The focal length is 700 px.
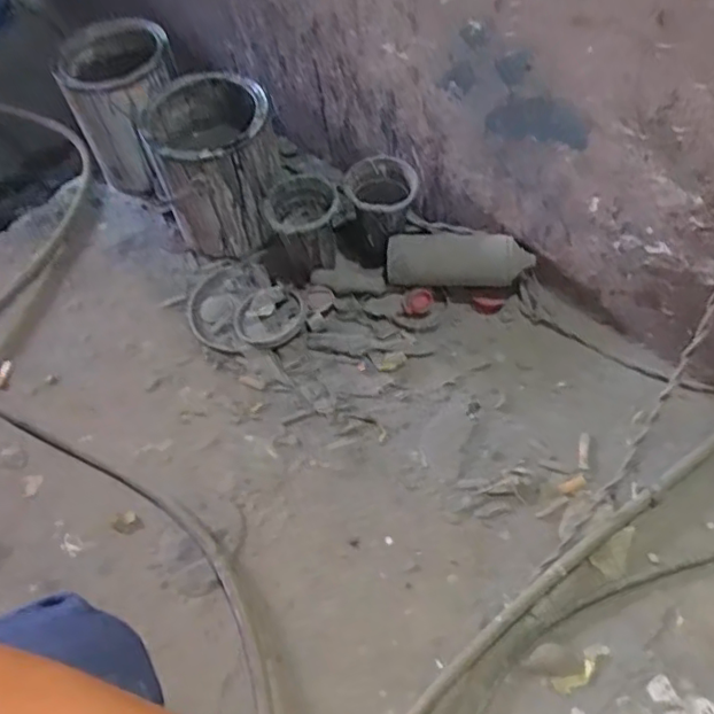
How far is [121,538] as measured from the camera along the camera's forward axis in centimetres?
82.2

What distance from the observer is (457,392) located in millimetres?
896

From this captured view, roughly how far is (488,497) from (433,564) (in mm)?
103

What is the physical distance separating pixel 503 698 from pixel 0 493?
0.622m

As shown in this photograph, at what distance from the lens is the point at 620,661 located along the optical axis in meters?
0.708

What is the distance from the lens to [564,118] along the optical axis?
73.6 cm

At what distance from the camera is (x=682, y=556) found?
2.509 ft

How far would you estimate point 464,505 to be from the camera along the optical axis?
0.819m

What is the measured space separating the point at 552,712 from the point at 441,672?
11.3cm

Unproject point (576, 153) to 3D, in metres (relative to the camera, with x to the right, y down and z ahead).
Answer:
(0.237, -0.220, 0.753)

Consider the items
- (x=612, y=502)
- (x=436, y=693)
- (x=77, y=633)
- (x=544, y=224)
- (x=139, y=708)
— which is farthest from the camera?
(x=544, y=224)

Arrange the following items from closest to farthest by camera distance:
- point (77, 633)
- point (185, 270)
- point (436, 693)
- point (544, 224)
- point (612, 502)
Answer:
point (77, 633)
point (436, 693)
point (612, 502)
point (544, 224)
point (185, 270)

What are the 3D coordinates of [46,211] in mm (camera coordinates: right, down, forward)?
(-495, -232, 1113)

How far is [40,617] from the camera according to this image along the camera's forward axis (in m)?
0.399

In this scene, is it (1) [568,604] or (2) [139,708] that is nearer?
(2) [139,708]

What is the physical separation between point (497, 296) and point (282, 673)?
1.782 ft

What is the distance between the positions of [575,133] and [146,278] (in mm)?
610

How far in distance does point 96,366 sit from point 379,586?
49.0 cm

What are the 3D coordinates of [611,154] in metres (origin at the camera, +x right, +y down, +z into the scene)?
(0.263, -0.209, 0.720)

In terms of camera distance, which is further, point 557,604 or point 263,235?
point 263,235

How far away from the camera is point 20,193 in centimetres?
134.2

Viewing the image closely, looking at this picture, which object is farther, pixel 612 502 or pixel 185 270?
pixel 185 270

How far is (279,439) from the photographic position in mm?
877
